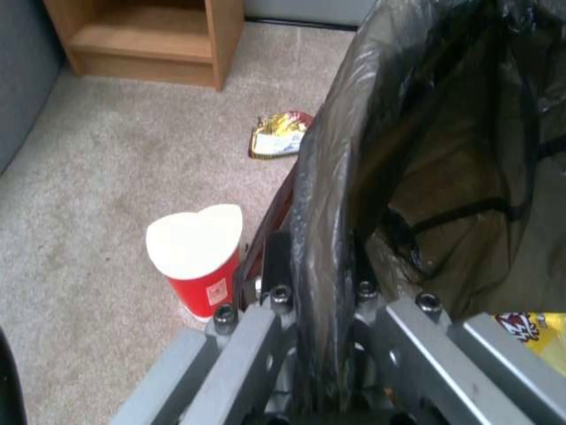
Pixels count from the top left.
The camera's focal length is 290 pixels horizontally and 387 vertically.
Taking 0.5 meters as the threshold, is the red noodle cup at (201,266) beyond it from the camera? No
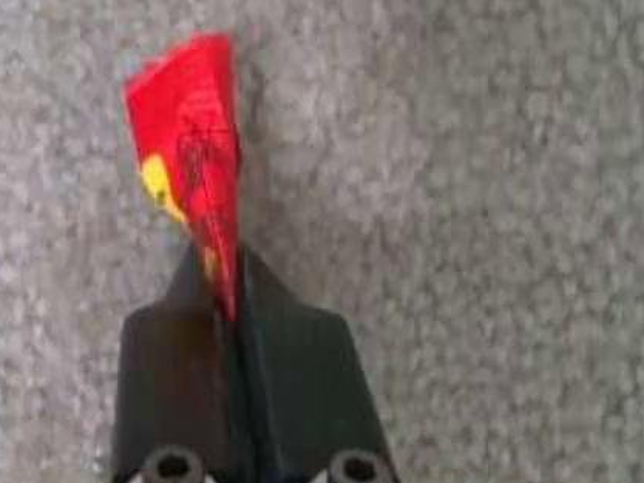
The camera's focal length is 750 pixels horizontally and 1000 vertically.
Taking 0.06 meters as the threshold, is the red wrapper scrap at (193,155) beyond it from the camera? Yes
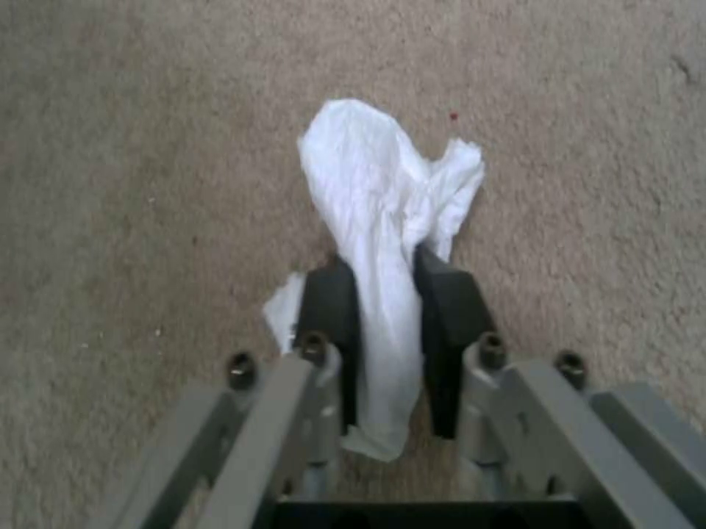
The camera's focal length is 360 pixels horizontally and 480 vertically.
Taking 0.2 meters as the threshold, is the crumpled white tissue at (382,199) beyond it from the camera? No
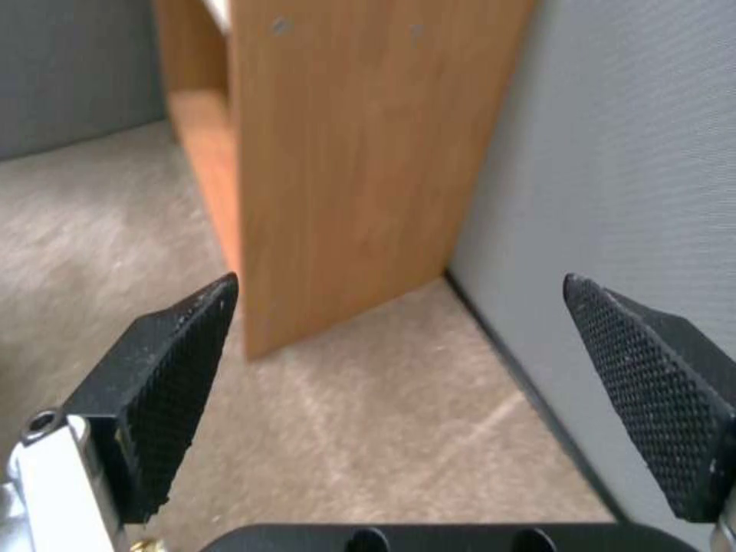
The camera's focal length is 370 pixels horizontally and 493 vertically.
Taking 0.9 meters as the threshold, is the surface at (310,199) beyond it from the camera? No
